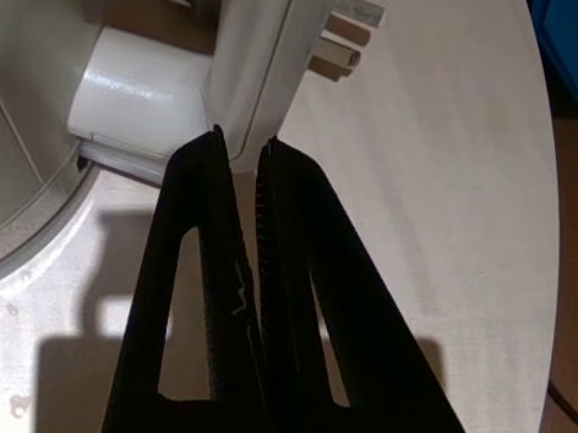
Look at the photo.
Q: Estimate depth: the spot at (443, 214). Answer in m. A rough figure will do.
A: Somewhere near 0.25 meters.
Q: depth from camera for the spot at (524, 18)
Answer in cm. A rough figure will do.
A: 26 centimeters from the camera.
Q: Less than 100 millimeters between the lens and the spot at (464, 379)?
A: No.
